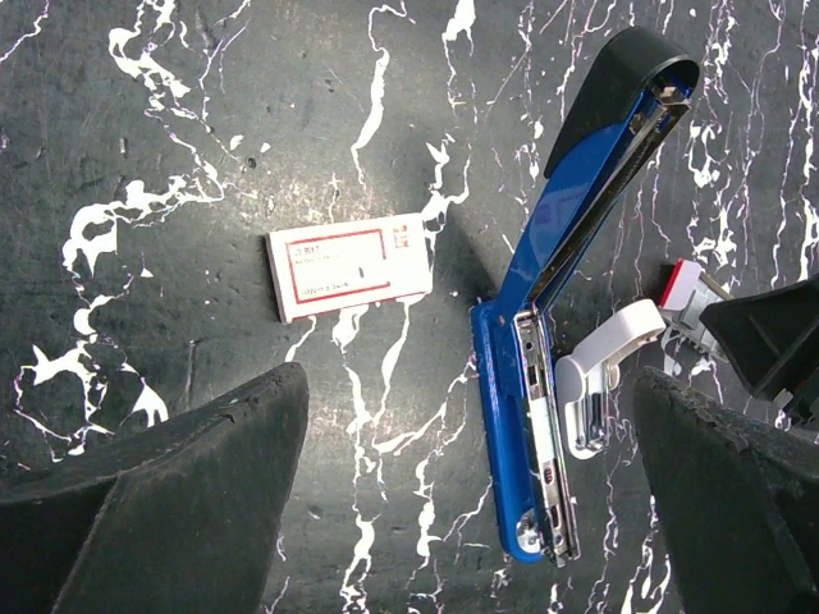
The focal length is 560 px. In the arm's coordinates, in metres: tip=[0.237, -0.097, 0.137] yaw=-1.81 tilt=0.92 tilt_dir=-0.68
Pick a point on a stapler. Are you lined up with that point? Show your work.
Stapler: at (628, 109)
Going straight down, the gripper lands at: (340, 332)
Gap right in the picture ≈ 0.060 m
Gap up in the picture ≈ 0.080 m
Picture right, in the arm's axes = (cos(yaw), sin(yaw)) = (cos(-1.81), sin(-1.81)) = (-0.237, -0.972)
Picture up, in the arm's axes = (-sin(yaw), cos(yaw)) = (0.972, -0.237)
Move = gap right × picture right + gap up × picture up = 0.060 × (-0.237, -0.972) + 0.080 × (0.972, -0.237) = (0.064, -0.077) m
Target = tip + move = (0.237, -0.097) + (0.064, -0.077) = (0.301, -0.174) m
Length of the move = √(0.064² + (-0.077)²) = 0.100 m
Lined up (within 0.02 m)? 0.100 ≥ 0.02, so no
